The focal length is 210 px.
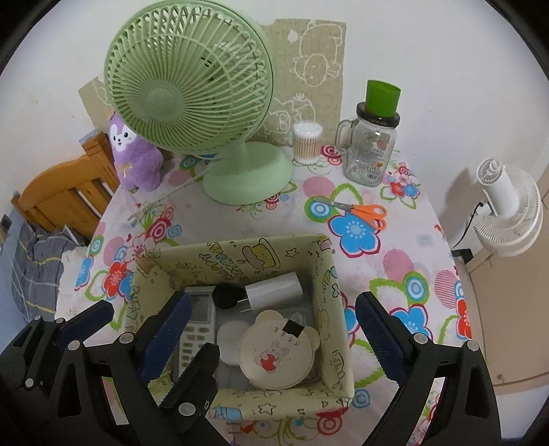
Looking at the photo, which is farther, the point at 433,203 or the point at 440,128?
the point at 433,203

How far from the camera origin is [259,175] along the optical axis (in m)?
0.360

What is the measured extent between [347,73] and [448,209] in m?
0.651

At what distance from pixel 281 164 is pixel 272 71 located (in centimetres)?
22.4

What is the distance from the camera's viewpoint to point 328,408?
10.9cm

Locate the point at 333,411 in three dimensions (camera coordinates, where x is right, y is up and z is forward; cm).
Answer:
(4.4, -12.8, 10.9)

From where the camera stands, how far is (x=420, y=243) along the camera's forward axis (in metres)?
0.282

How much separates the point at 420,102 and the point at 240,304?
535mm

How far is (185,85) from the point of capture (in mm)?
147

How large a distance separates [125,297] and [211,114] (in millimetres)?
297

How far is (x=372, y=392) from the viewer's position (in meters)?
0.177

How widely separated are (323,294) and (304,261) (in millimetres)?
49

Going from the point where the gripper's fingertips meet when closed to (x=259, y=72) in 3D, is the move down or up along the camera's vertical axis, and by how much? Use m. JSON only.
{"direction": "up", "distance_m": 0.187}

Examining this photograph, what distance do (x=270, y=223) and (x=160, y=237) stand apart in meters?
0.194

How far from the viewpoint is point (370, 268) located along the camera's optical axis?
0.269 meters

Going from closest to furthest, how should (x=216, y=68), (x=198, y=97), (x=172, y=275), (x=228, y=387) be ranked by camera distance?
(x=216, y=68) < (x=198, y=97) < (x=228, y=387) < (x=172, y=275)

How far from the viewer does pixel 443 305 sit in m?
0.221

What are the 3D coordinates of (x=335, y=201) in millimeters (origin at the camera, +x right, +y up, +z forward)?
(105, 55, 340)

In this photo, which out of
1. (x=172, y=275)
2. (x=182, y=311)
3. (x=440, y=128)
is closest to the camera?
(x=182, y=311)

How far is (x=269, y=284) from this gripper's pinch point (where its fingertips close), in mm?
86

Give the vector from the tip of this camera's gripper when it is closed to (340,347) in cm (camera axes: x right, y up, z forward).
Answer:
(5.0, -4.8, 0.8)

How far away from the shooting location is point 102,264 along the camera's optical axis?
12.08 inches

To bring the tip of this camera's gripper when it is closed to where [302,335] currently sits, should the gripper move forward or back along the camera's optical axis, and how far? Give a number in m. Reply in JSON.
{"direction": "forward", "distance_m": 0.059}

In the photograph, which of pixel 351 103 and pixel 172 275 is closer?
pixel 172 275

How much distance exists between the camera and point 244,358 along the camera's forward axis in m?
0.176

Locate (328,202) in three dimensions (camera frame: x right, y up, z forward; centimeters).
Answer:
(9.3, 5.4, 34.0)

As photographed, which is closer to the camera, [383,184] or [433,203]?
[383,184]
